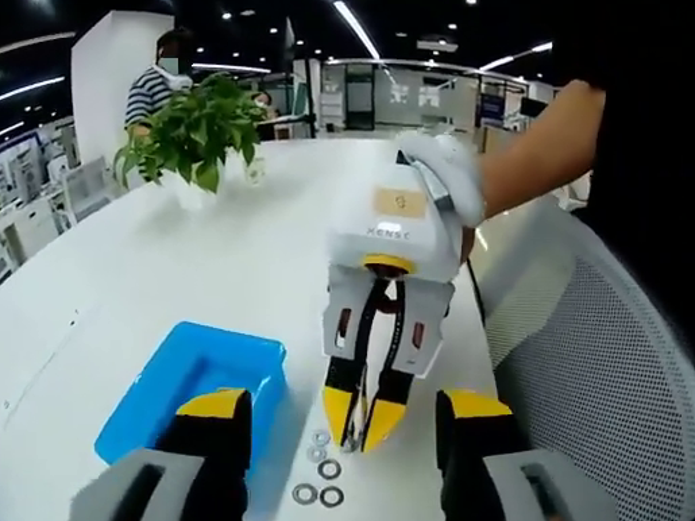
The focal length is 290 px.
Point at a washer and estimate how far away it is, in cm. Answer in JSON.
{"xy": [304, 493], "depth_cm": 16.6}
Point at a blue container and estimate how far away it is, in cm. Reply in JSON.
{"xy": [199, 361], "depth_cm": 26.5}
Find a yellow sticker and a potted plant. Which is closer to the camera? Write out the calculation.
Yellow sticker: at (404, 203), depth ≈ 12.8 cm
Potted plant: at (208, 120), depth ≈ 50.1 cm
Compare the depths: 12.8 < 50.1
Closer to the camera: yellow sticker
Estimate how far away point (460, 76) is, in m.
4.664
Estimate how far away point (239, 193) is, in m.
0.764
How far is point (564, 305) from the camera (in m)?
0.239
